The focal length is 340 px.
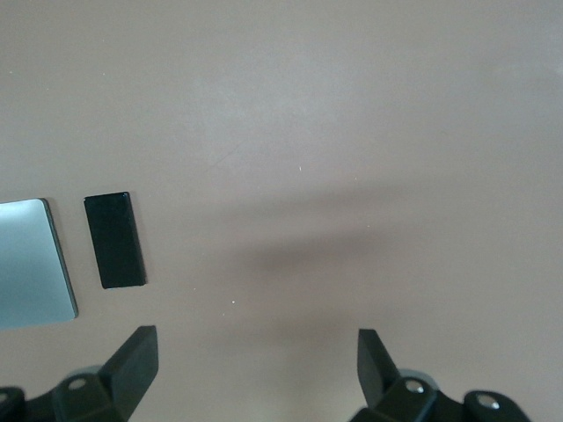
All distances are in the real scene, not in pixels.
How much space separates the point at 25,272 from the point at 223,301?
334mm

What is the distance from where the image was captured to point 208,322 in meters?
0.59

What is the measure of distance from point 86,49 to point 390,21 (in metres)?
0.46

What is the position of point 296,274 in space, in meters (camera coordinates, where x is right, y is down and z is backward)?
(0.022, 0.104, -0.570)

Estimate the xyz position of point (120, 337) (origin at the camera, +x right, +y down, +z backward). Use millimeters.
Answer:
(-285, 219, -592)

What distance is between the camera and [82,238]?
560 millimetres

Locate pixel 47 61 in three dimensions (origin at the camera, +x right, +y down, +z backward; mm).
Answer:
(-357, -228, -510)

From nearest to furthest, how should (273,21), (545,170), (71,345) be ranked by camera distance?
(273,21)
(545,170)
(71,345)

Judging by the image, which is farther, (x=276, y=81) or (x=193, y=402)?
(x=193, y=402)

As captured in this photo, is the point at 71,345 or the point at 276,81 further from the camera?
the point at 71,345

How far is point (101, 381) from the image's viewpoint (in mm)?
113

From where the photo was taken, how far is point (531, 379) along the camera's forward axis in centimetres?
60.5

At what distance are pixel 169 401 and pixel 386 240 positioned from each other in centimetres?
48.4

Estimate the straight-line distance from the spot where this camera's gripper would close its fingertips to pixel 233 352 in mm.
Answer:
478

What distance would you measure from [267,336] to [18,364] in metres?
0.45

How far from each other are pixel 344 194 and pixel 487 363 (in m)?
0.40

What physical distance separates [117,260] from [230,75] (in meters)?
0.35

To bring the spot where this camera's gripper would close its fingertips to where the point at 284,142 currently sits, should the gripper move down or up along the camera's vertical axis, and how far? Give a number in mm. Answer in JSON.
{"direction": "up", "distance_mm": 168}

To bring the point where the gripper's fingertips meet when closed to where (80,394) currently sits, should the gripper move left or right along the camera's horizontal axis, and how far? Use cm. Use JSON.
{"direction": "left", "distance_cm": 5.1}

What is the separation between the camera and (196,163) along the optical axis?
1.762ft

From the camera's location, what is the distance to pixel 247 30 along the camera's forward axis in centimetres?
50.2

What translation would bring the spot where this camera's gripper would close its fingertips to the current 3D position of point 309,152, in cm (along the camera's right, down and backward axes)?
(5.1, -15.4, -37.0)

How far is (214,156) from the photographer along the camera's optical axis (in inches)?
21.07

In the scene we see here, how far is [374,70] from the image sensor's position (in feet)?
1.68

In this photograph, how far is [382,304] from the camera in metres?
0.58

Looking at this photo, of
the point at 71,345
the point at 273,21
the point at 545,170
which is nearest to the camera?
the point at 273,21
